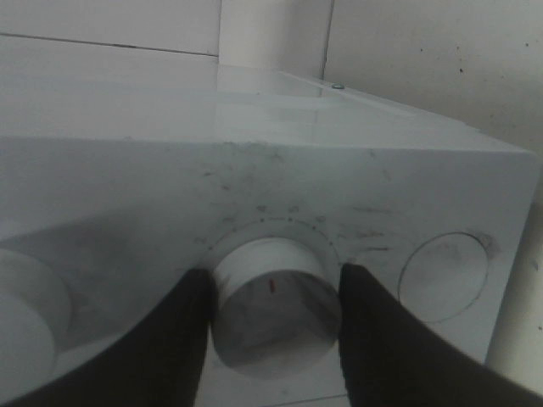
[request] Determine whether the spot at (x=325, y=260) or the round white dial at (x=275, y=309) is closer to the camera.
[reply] the round white dial at (x=275, y=309)
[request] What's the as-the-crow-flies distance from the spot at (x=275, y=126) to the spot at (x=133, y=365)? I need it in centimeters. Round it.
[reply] 9 centimeters
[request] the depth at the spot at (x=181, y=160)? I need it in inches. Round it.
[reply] 4 inches
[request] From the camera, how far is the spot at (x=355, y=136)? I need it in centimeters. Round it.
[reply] 14 centimeters
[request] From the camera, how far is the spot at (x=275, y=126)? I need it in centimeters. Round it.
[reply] 14 centimeters
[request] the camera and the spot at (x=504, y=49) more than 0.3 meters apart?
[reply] no
